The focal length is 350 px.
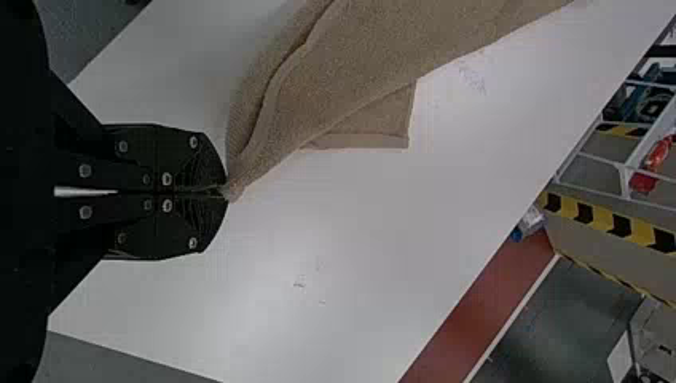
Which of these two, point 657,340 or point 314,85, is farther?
point 657,340

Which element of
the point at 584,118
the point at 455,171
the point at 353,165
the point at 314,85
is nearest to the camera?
the point at 314,85

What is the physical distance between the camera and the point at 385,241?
1.501 ft

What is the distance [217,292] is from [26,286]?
266 millimetres

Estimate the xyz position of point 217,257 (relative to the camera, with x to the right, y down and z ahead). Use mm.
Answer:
(-123, 66, 338)

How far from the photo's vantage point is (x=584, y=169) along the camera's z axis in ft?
7.18

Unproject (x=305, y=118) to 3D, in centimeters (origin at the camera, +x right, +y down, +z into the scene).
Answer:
(-3.6, -6.7, 32.8)

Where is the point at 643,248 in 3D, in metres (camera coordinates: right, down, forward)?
(1.649, 0.320, 1.885)

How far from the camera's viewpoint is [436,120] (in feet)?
1.43

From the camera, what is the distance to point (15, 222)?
3.78 inches

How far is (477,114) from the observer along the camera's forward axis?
1.559 ft

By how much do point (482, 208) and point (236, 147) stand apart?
16.11 inches

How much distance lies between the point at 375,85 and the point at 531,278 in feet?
9.67

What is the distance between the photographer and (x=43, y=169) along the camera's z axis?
10.0 cm

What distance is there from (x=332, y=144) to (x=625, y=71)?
66.5 cm

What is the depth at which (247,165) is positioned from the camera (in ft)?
0.98

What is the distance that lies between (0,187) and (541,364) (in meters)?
4.52

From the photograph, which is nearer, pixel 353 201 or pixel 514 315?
pixel 353 201

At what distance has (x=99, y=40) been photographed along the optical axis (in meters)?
0.83

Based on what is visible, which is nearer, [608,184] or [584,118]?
[584,118]

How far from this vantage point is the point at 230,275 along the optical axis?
352 millimetres

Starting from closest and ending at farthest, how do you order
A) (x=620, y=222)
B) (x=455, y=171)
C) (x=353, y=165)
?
(x=353, y=165) → (x=455, y=171) → (x=620, y=222)

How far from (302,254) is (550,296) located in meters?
3.48
